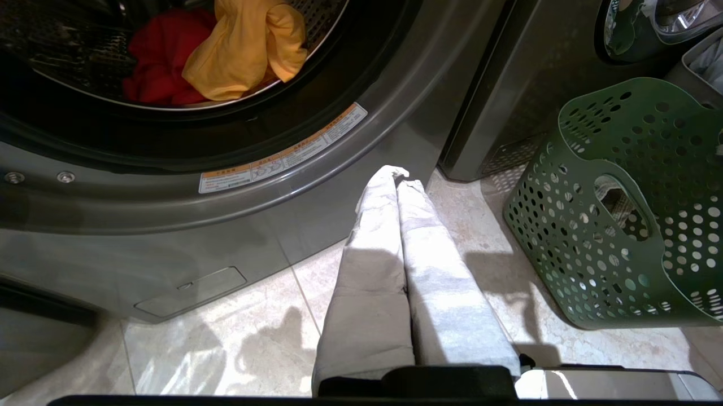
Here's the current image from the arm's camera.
[request] Pixel column 282, row 343 or pixel column 474, row 237: which one is nearer the camera?
[reply] pixel column 282, row 343
[request] Pixel column 205, row 217 or pixel column 592, row 247: which one is nearer the camera?
[reply] pixel column 205, row 217
[request] Pixel column 497, row 162 or pixel column 680, row 181: which one is nearer the camera?
[reply] pixel column 680, row 181
[request] Report the depth value at pixel column 563, row 158. Give it in mm. Leave out the unit.
[reply] 539
[request] What is the true 3D distance from pixel column 563, row 158 to pixel column 282, row 343? Give it in mm. Leave out the unit.
[reply] 559
